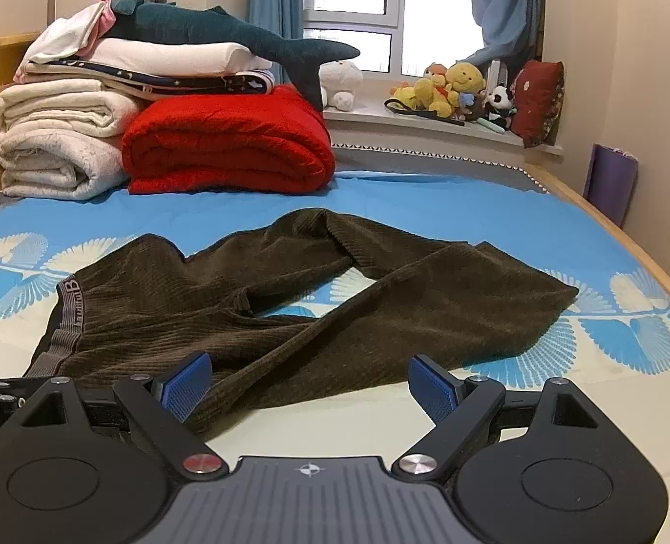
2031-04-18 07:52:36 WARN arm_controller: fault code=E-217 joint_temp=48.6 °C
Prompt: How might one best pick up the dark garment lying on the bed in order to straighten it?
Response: Grasp it by the waistband and lift gently.

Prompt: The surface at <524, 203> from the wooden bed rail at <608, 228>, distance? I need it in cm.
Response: ~28.6 cm

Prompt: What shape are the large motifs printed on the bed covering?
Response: Fan-like or shell-like

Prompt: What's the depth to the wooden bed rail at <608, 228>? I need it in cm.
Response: ~86.0 cm

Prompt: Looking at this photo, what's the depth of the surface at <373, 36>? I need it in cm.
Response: ~185.9 cm

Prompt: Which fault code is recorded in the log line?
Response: The recorded fault code is E-217.

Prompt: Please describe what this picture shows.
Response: A gripper is positioned over a bed on which a pair of dark brown trousers lies spread out, with folded bedding stacked behind it and plush toys on a windowsill.

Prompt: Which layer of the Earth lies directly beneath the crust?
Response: The mantle

